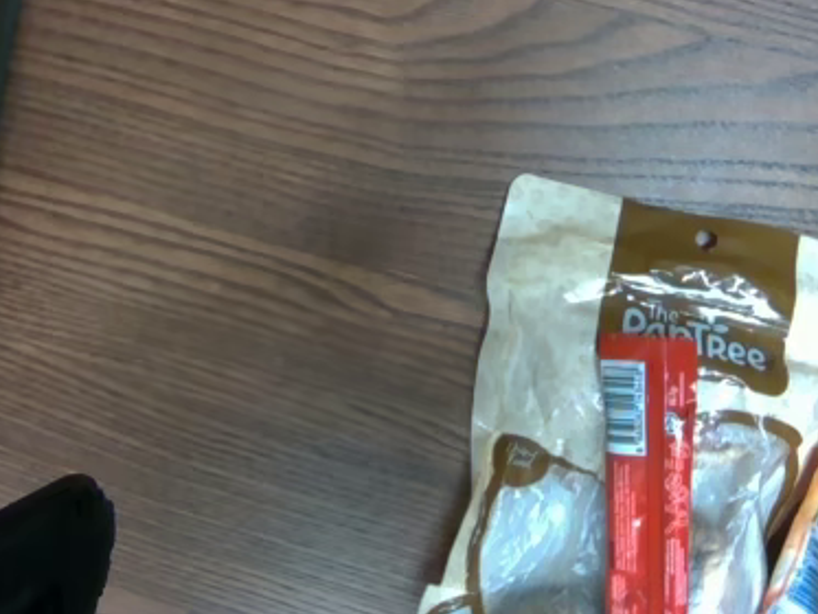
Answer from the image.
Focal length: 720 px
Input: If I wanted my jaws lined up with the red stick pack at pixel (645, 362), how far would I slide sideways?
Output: right by 59 mm
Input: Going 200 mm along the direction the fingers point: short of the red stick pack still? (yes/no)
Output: no
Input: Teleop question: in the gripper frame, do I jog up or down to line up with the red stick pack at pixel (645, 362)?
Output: down
